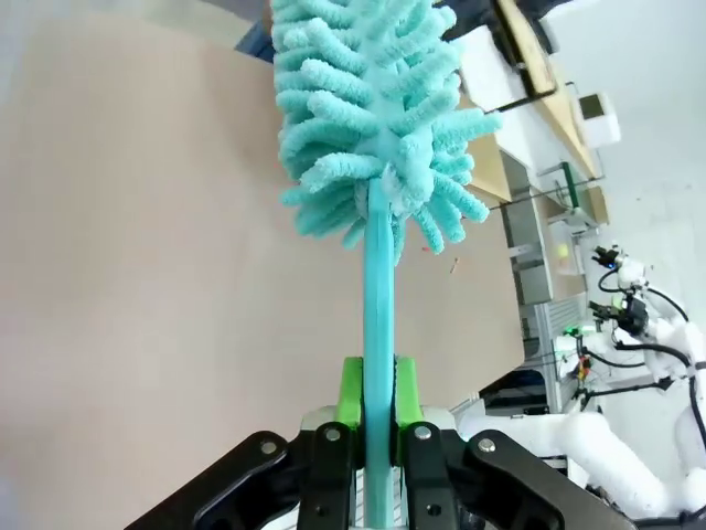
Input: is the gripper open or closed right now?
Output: closed on a handle
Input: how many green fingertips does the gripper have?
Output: two
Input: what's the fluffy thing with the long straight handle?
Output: It's a teal duster.
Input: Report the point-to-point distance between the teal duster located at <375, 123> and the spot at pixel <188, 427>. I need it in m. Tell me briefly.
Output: Somewhere around 0.371 metres.
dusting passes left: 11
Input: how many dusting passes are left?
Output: 11 passes
